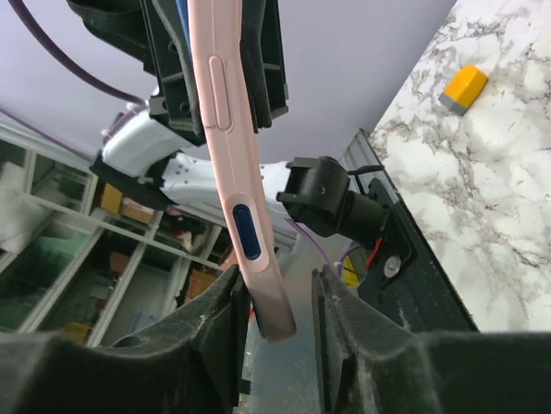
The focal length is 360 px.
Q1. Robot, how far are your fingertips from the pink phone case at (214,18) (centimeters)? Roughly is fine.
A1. 9

